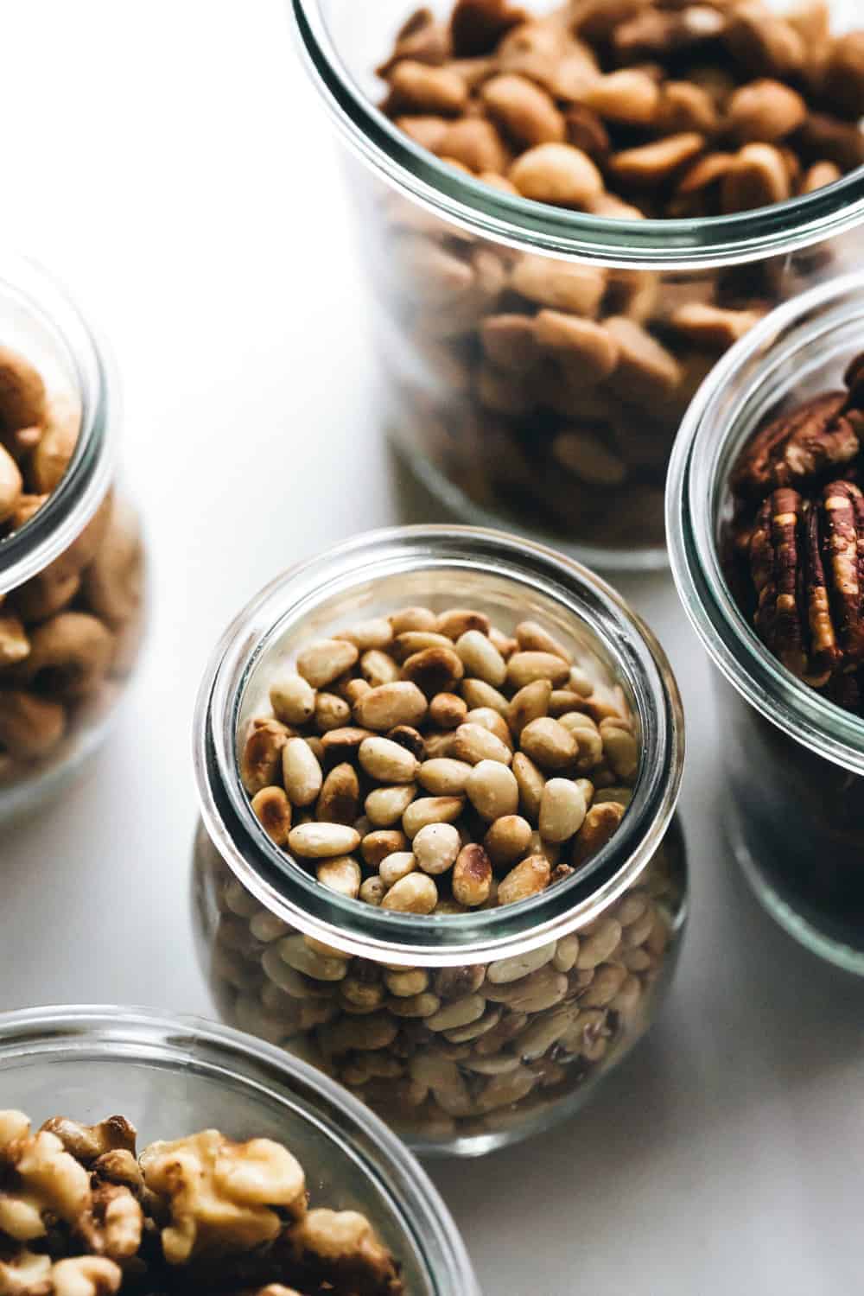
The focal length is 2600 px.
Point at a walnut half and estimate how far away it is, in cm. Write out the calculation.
Location: (222, 1192)
Edge pixels: (155, 1195), (305, 1190)
Span in pixels = sqrt((305 - 155)^2 + (1195 - 1190)^2) = 150 px
Actual span: about 2.0 cm
Depth = focal length * actual span / span in pixels = 2600 * 2.0 / 150 = 34.7 cm
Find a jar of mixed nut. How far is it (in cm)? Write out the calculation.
Location: (443, 827)
Edge pixels: (412, 531), (474, 1148)
Span in pixels = sqrt((474 - 412)^2 + (1148 - 531)^2) = 620 px
Actual span: about 9.4 cm
Depth = focal length * actual span / span in pixels = 2600 * 9.4 / 620 = 39.4 cm
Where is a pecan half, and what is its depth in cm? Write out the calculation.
Location: (780, 577)
Edge pixels: (776, 490), (788, 669)
Span in pixels = sqrt((788 - 776)^2 + (669 - 490)^2) = 179 px
Actual span: about 2.8 cm
Depth = focal length * actual span / span in pixels = 2600 * 2.8 / 179 = 40.7 cm
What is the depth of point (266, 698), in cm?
41.6
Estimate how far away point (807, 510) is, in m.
0.406
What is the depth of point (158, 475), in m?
0.494
